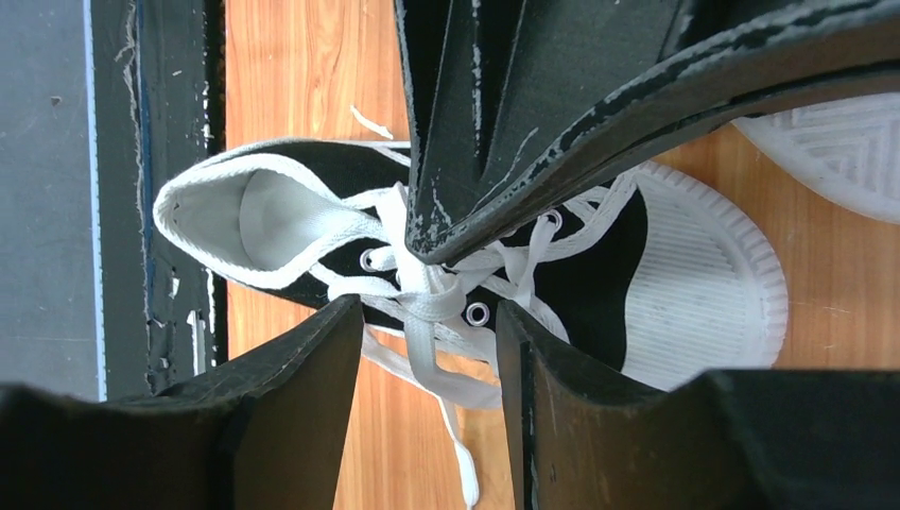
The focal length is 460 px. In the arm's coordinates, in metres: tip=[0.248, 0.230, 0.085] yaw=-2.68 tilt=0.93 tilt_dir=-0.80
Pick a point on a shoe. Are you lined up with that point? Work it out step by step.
Shoe: pixel (642, 270)
Where the gripper would land, going straight down: (427, 307)
Error right in the image ≈ 0.065 m
Error up in the image ≈ 0.011 m
Image right, in the arm's axes = (cos(yaw), sin(yaw)) = (cos(-2.68), sin(-2.68)) = (-0.895, -0.445)
Image up, in the arm's axes = (-sin(yaw), cos(yaw)) = (0.445, -0.895)
Move = error right × image right + error up × image up = 0.065 × (-0.895, -0.445) + 0.011 × (0.445, -0.895) = (-0.053, -0.039) m
New position = tip + move = (0.248, 0.230) + (-0.053, -0.039) = (0.195, 0.191) m
Distance to move = √((-0.053)² + (-0.039)²) = 0.066 m
Lined up (within 0.02 m)? 0.066 ≥ 0.02, so no
